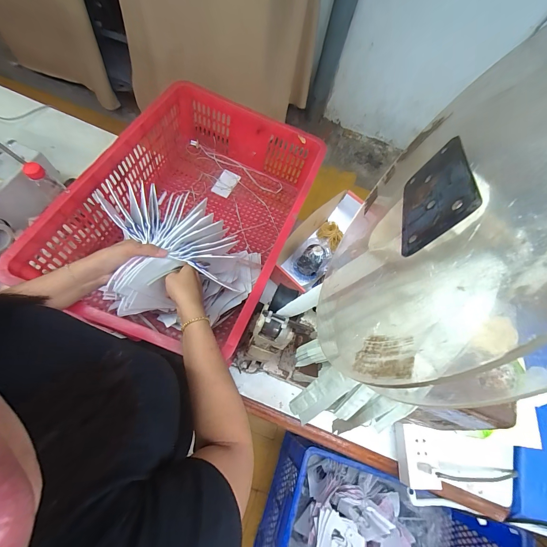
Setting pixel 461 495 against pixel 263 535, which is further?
pixel 263 535

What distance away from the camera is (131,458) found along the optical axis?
0.657 ft

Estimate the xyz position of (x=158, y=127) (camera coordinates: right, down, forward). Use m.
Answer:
(-0.282, -0.360, 0.681)

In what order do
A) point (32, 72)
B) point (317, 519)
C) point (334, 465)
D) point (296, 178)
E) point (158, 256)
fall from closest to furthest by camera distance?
point (158, 256) < point (296, 178) < point (317, 519) < point (334, 465) < point (32, 72)

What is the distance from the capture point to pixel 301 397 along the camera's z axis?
0.23 metres

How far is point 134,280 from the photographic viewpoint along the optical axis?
1.410ft

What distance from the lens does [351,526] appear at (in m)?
1.05

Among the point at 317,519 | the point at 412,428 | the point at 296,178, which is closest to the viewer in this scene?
the point at 412,428

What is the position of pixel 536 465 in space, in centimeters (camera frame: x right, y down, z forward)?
(62.1, 45.3, 65.3)

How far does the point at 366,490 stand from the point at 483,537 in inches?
15.80

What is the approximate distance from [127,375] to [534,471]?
0.92m

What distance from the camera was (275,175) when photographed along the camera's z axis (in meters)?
0.85

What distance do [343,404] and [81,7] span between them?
76.36 inches

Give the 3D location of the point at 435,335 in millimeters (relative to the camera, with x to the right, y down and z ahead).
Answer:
(103, 39, 177)

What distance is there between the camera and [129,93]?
62.68 inches

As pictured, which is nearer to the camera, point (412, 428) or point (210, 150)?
point (412, 428)

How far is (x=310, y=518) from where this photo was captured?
1086mm

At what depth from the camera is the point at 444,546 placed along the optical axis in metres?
1.11

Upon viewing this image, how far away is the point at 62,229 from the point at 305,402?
56.7cm

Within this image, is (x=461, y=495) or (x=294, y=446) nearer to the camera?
(x=461, y=495)

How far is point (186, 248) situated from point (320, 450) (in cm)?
81.6

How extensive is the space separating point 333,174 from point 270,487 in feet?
5.42

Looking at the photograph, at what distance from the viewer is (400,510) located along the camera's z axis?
118.0 centimetres
